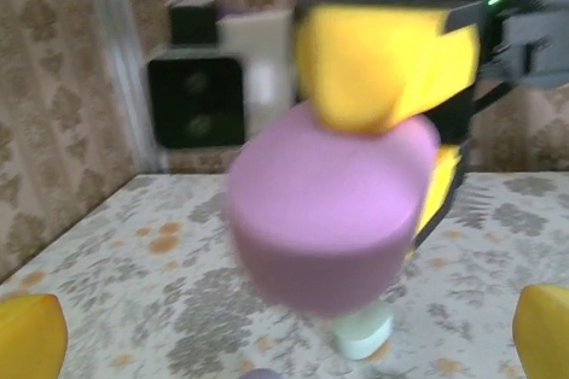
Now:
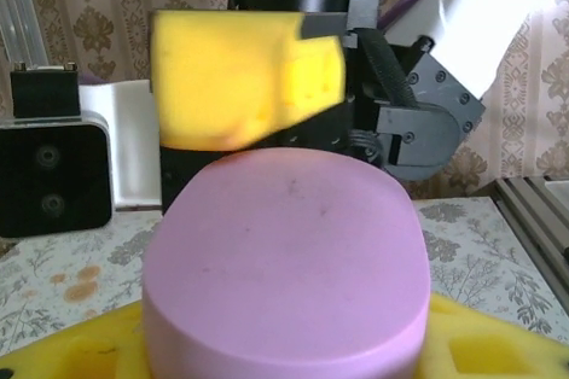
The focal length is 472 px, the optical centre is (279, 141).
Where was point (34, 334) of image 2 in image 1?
[122, 279]
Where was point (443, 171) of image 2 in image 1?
[532, 143]
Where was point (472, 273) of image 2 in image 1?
[562, 249]
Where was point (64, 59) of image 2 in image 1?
[149, 27]
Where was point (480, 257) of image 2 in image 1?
out of view
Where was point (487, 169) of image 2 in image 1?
out of view
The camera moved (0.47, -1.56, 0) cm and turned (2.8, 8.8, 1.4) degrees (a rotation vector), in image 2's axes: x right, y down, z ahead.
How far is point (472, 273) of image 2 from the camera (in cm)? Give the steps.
Same point in image 1: (562, 249)
Lens distortion: small
Without the rotation = (562, 249) rotated by (-2.8, -8.8, -1.4) degrees = (476, 259)
Shift in y = 259 - 273 = -14 px
Pixels from centre = 259 - 141 = 118 px
Depth = (focal length * move down - pixels from centre * move ahead) / shift = (472 * (-1.56) - 118 * 0) / (-14) = (-736.32 - 0) / (-14) = -736.32 / (-14) = 52.6 cm
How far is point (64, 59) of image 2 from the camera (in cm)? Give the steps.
Same point in image 1: (149, 27)
Lens distortion: small
Without the rotation = (149, 27) rotated by (-2.8, -8.8, -1.4) degrees = (66, 50)
Shift in y = 50 - 59 = -9 px, too small to triangulate
Estimated depth ≈ 76.6 cm
